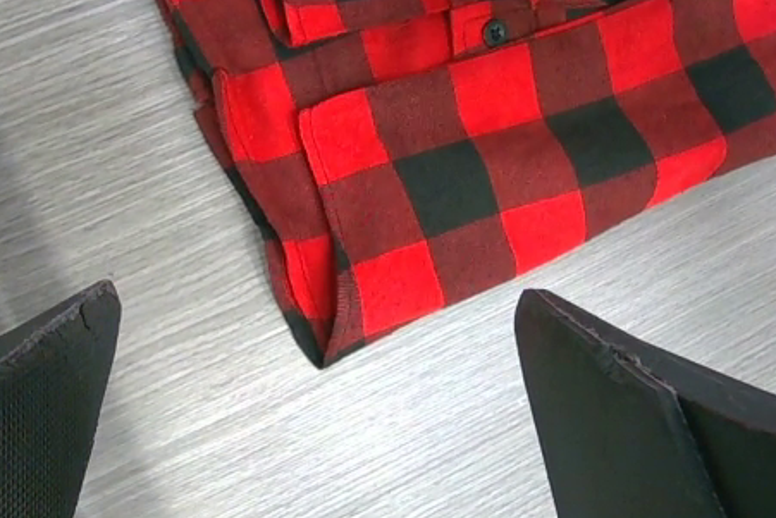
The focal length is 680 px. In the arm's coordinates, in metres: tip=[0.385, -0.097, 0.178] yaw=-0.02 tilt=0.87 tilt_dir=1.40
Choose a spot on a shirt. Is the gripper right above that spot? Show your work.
Shirt: at (477, 26)
Going straight down, the gripper lands at: (267, 249)
Offset right in the picture: about 0.094 m
Offset up in the picture: about 0.100 m
Picture right, in the arm's axes = (cos(yaw), sin(yaw)) = (cos(-0.02), sin(-0.02)) = (1.000, -0.020)
Picture up, in the arm's axes = (-sin(yaw), cos(yaw)) = (0.020, 1.000)
Move = offset right * picture right + offset up * picture up = 0.094 * (1.000, -0.020) + 0.100 * (0.020, 1.000) = (0.096, 0.098) m
Target = tip + move = (0.385, -0.097) + (0.096, 0.098) = (0.481, 0.001) m
Length of the move = sqrt(0.096^2 + 0.098^2) = 0.137 m
Lined up (within 0.02 m)? 0.137 >= 0.02, so no
